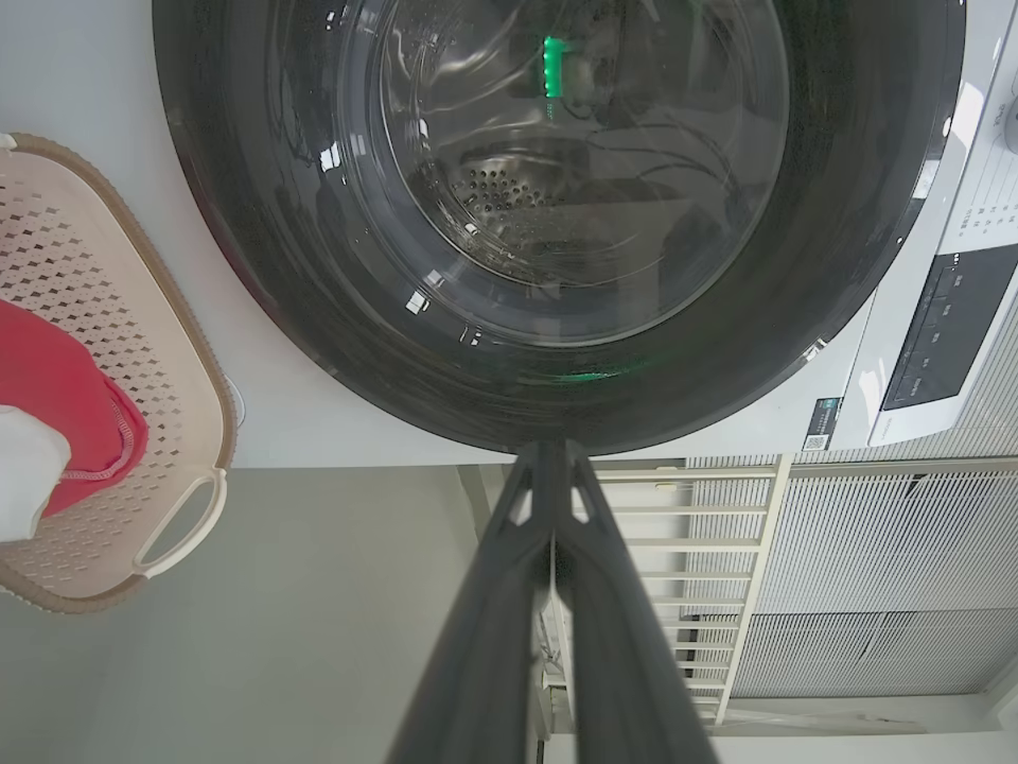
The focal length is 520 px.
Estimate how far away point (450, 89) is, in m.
0.371
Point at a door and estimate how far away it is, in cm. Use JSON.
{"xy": [222, 212], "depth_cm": 33.8}
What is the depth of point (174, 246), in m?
0.397
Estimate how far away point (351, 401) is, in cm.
47.7
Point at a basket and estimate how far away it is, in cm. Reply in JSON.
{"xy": [180, 309], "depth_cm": 40.6}
